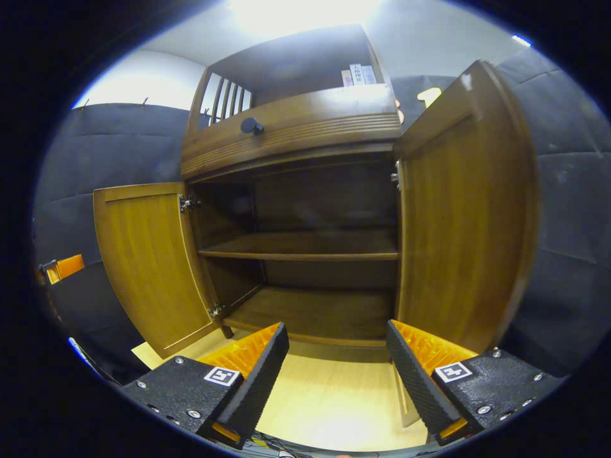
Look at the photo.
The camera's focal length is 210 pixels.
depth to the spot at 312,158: 37.6 centimeters.
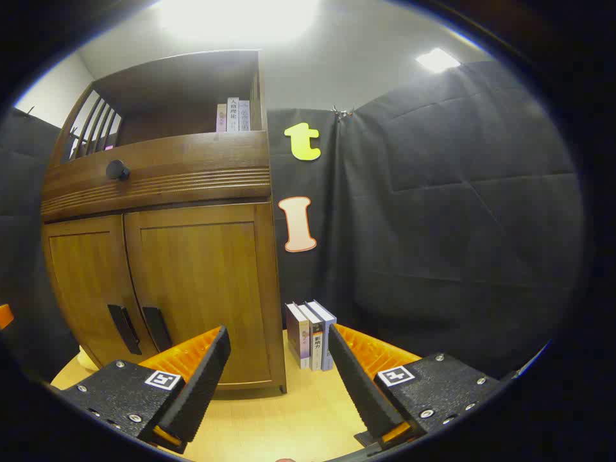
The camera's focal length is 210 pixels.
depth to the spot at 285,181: 114.2 centimeters.
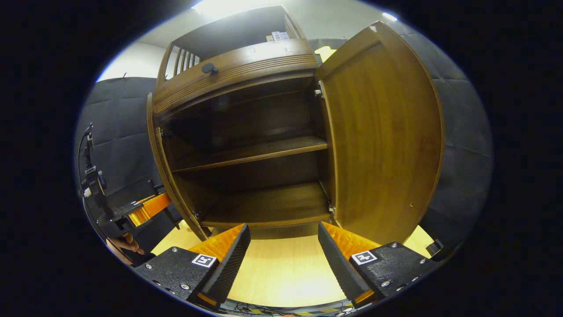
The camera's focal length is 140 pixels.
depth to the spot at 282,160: 71.7 centimeters.
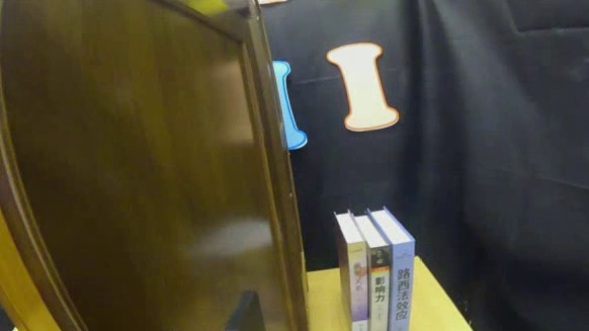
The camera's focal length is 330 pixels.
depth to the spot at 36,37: 8.2 centimeters.
